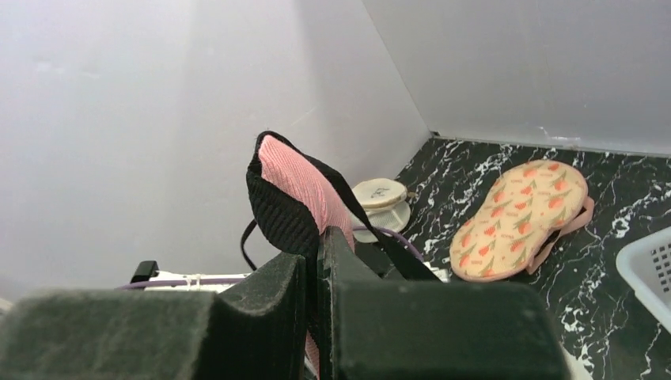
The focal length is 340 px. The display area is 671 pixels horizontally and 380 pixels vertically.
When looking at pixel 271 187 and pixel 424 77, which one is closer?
pixel 271 187

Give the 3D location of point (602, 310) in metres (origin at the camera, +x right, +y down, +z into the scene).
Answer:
(0.405, 0.178, 0.515)

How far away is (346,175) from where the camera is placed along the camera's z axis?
3.262 feet

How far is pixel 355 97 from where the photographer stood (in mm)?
951

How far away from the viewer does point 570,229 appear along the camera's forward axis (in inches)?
24.45

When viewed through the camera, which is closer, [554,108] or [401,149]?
[554,108]

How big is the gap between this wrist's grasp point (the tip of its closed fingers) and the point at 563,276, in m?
0.60

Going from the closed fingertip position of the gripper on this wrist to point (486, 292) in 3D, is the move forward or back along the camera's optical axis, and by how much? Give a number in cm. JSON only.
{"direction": "back", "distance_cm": 11.5}

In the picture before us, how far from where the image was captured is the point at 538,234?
0.60 m

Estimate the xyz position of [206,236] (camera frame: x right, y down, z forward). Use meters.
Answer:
(-0.307, 0.102, 0.816)

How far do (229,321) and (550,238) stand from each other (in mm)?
709

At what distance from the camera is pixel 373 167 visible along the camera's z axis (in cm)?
103.7

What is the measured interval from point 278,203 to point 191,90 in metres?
0.69

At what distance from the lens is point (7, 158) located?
596 mm

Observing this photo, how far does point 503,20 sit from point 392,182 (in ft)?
1.45

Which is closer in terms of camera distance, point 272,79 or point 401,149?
point 272,79

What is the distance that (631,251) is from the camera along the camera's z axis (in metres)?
0.45

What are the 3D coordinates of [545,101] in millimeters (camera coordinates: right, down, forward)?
(463, -203, 752)

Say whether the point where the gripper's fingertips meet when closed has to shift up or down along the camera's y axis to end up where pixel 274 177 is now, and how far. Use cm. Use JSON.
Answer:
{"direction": "up", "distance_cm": 2.4}

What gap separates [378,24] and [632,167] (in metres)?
0.67

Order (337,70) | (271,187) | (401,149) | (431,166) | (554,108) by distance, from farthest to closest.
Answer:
(401,149), (431,166), (337,70), (554,108), (271,187)

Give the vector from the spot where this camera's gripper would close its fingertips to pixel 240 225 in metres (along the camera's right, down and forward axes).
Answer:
(-0.230, 0.062, 0.704)

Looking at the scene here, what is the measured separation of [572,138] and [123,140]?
3.148ft

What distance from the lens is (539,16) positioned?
638 mm

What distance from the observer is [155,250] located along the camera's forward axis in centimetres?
76.1

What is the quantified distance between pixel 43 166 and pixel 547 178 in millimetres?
967

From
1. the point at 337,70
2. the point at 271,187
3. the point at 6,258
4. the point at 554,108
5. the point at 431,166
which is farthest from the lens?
the point at 431,166
